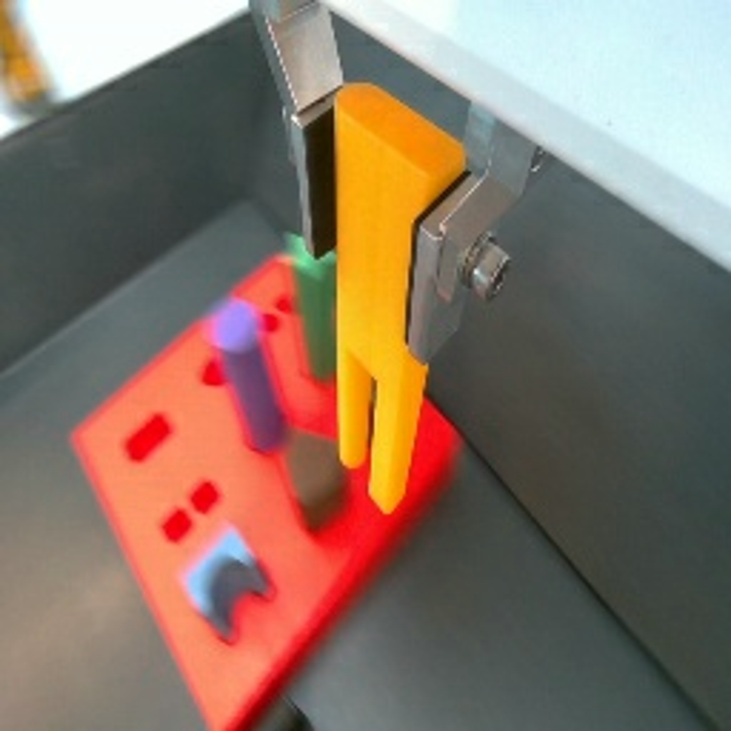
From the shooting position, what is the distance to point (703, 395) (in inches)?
11.53

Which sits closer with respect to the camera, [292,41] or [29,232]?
[292,41]

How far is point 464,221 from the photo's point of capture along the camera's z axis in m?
0.100

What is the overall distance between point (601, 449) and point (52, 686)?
0.435 metres

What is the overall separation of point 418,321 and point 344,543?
227 mm

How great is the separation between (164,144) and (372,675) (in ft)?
1.504

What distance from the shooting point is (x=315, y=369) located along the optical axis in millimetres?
373

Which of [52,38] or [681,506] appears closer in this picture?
[681,506]

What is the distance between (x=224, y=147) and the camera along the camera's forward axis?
1.774 ft

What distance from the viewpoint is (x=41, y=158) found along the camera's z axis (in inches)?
17.10

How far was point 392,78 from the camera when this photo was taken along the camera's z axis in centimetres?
44.1

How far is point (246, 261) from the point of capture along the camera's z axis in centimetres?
53.2

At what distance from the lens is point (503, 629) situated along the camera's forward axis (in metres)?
0.334

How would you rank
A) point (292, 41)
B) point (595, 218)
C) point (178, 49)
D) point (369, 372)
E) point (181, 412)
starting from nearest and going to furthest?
point (292, 41) → point (369, 372) → point (595, 218) → point (181, 412) → point (178, 49)

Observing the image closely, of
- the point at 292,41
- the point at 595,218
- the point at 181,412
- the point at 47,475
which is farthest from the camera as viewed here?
the point at 47,475

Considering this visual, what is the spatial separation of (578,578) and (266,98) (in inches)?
20.09

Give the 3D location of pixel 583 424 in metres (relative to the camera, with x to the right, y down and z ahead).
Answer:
(0.174, 0.034, 0.339)

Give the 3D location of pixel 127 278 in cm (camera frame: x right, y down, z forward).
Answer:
(-27.1, -7.7, 52.3)

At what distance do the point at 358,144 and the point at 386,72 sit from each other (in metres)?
0.368

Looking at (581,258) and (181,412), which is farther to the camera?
(181,412)

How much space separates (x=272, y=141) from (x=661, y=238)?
0.423 meters

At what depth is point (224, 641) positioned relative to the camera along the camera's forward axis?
0.295 meters

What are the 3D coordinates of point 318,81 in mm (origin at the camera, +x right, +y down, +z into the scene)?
(-11, -59, 123)
